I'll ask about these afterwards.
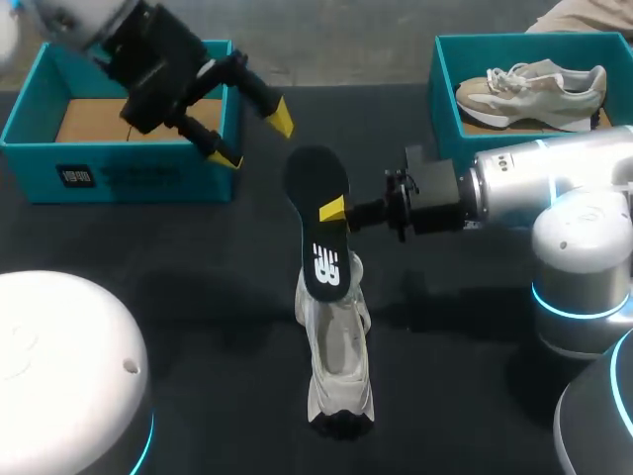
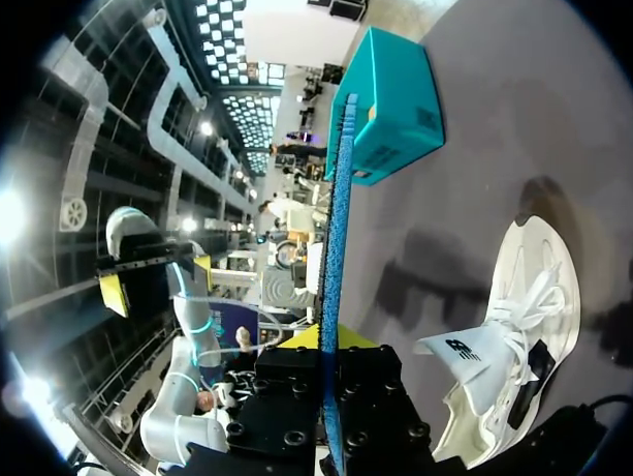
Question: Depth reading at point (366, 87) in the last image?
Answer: That's 541 mm.

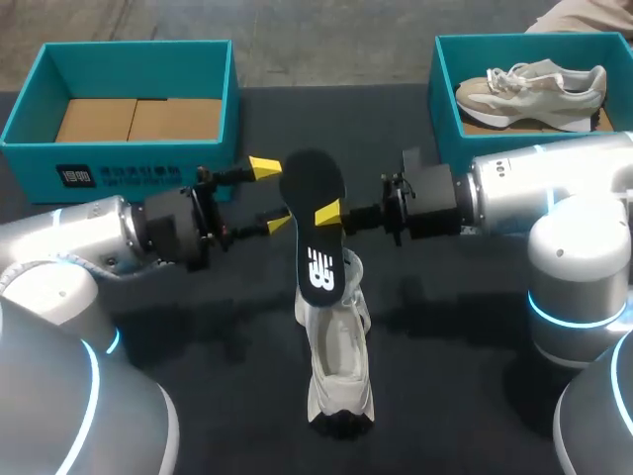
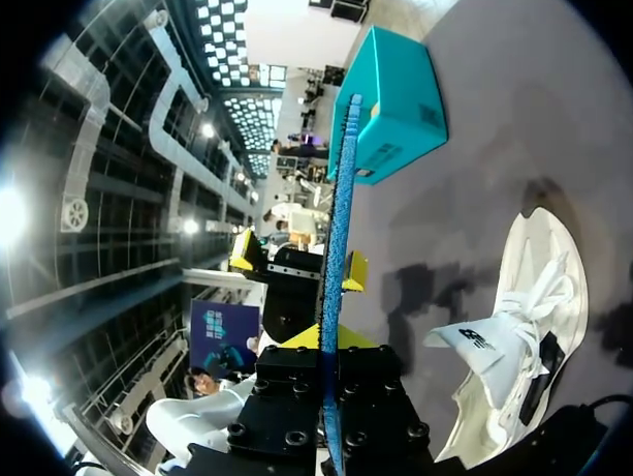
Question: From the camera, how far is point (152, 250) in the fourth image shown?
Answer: 4887 mm from the camera.

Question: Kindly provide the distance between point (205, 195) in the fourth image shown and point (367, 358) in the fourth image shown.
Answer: About 8474 mm apart.

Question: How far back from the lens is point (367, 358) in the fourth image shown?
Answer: Roughly 76 mm from the viewpoint.

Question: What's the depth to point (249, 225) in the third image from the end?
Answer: Close to 7794 mm.

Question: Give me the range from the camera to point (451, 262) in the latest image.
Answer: Looks like 299 mm.

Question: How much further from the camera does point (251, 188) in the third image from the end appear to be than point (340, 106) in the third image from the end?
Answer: It's 7296 mm farther away.

